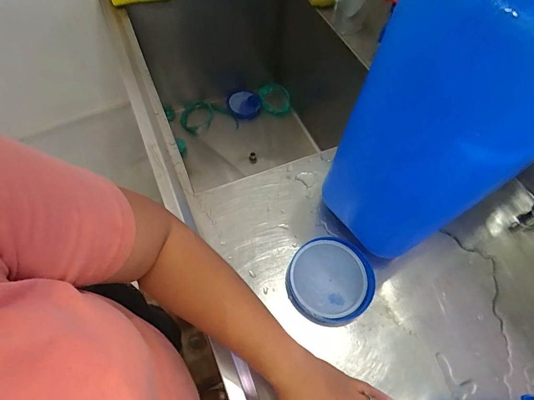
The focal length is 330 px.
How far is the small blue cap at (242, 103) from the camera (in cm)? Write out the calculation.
Endpoints: (226, 104), (261, 104)
Real size ≈ 12.5 cm
Apparent size = 261 - 226 = 35 px
Distance from the camera = focal length · real size / apparent size = 330 · 12.5 / 35 = 117.9 cm
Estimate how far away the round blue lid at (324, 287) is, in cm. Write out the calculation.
Endpoints: (285, 281), (375, 281)
Real size ≈ 13.3 cm
Apparent size = 375 - 285 = 90 px
Distance from the camera = focal length · real size / apparent size = 330 · 13.3 / 90 = 48.8 cm
